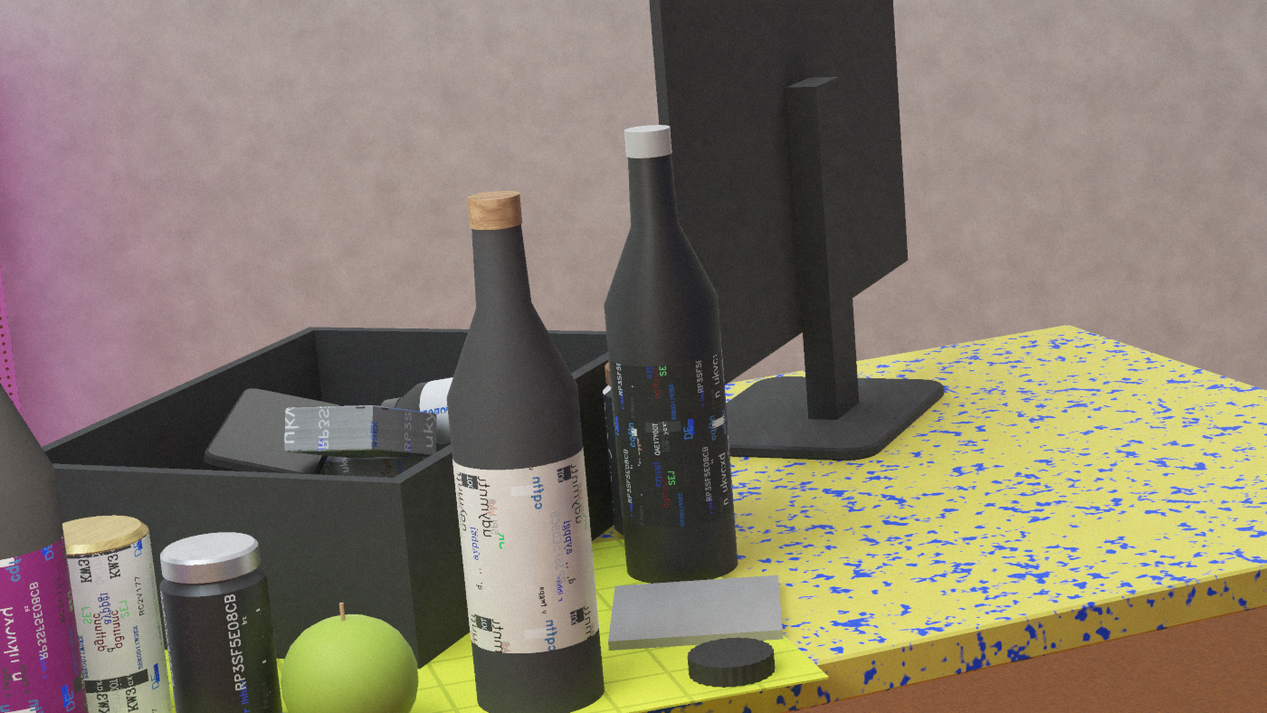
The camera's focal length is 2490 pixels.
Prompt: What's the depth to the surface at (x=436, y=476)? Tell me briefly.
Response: Approximately 1.56 m.

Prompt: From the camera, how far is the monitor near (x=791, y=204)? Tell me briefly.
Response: 1.98 m from the camera.

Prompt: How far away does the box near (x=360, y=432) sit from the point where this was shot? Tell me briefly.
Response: 1.66 m, roughly.

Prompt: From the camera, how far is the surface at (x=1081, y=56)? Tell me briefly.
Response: It's 4.57 m away.

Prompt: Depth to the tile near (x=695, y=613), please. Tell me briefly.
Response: Approximately 1.58 m.

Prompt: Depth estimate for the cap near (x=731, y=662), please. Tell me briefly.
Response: Approximately 1.47 m.

